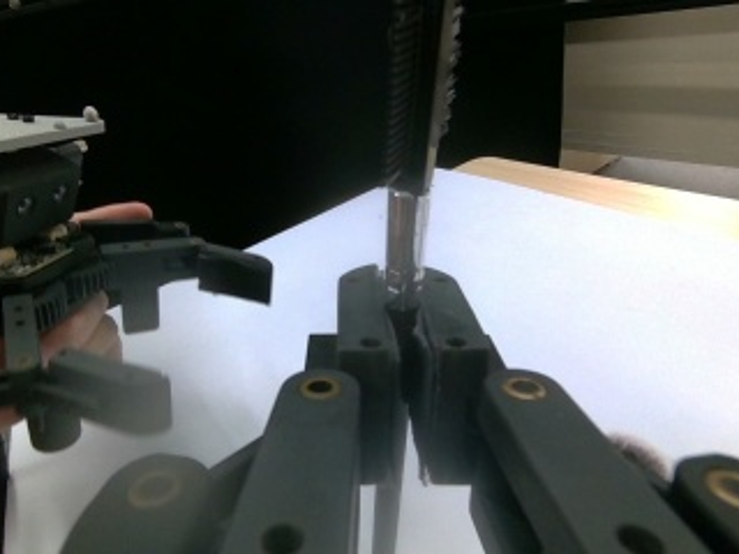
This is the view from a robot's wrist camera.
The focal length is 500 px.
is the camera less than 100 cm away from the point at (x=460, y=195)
yep
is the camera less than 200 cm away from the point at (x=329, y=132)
yep
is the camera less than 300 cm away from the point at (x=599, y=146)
yep
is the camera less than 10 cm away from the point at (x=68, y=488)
nope
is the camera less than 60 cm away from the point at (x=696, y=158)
nope
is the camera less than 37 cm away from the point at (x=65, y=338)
yep
